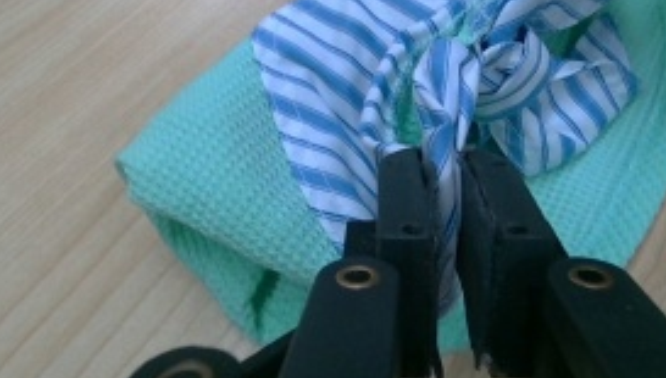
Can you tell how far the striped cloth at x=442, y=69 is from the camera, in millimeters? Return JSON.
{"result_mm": 106}

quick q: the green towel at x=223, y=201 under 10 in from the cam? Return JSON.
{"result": true}

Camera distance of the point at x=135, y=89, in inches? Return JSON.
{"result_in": 7.5}

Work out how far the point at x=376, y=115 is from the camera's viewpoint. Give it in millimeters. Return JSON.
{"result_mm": 130}

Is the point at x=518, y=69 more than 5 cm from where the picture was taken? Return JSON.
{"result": true}

